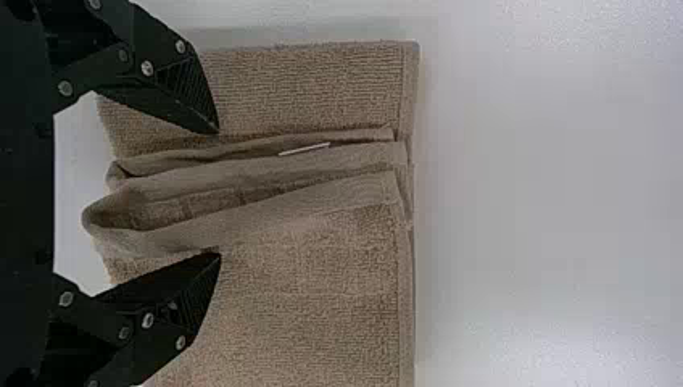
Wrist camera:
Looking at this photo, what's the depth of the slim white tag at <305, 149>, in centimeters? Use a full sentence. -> Looking through the camera, the slim white tag at <305, 149> is about 18.8 cm away.
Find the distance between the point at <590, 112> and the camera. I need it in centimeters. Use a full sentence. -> The point at <590, 112> sits 20.1 cm from the camera.
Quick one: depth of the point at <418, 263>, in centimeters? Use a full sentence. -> The point at <418, 263> sits 22.7 cm from the camera.
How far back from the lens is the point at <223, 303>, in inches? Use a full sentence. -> From the lens, the point at <223, 303> is about 8.2 in away.
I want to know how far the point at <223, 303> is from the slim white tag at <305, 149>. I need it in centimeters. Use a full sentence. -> Measured in 3D, the distance from the point at <223, 303> to the slim white tag at <305, 149> is 10.5 cm.
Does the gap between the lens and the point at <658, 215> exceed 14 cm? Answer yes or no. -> yes
